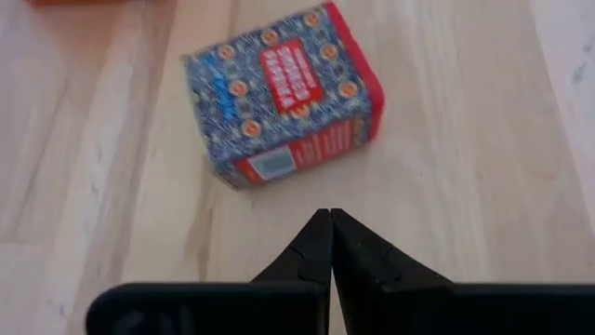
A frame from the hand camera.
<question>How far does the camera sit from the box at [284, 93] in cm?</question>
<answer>Around 13.4 centimetres.</answer>
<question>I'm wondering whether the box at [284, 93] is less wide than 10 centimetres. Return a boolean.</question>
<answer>True</answer>
